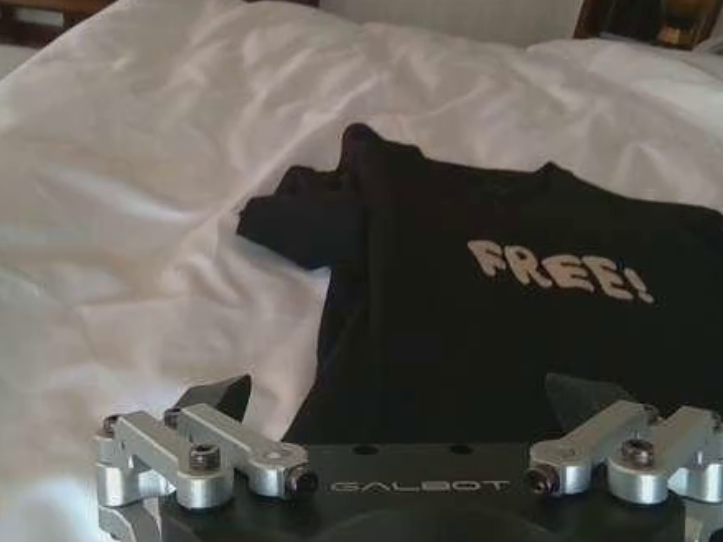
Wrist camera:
**Question:** Find the distance between the spot at (84, 266) and the camera. In centimeters, please. Return JSON.
**Answer:** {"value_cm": 43.5}

**Question:** Find the distance between the spot at (397, 167) and the camera. In centimeters, please. Return JSON.
**Answer:** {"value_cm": 62.3}

**Question:** Find the distance between the spot at (517, 28) and the camera. In centimeters, please. Return JSON.
**Answer:** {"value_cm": 366.4}

**Question:** Find the distance between the spot at (440, 106) and the camera. In centimeters, please. Return JSON.
**Answer:** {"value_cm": 95.8}

**Question:** Find the distance between the spot at (536, 0) and the camera. In centimeters, please. Return JSON.
**Answer:** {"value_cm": 359.7}

